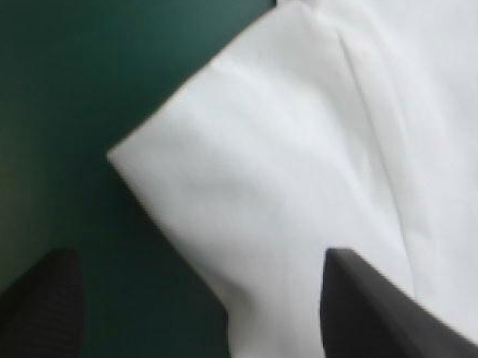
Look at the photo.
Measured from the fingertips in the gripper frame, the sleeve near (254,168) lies 0.7 inches right, 0.1 inches up and 2.4 inches forward.
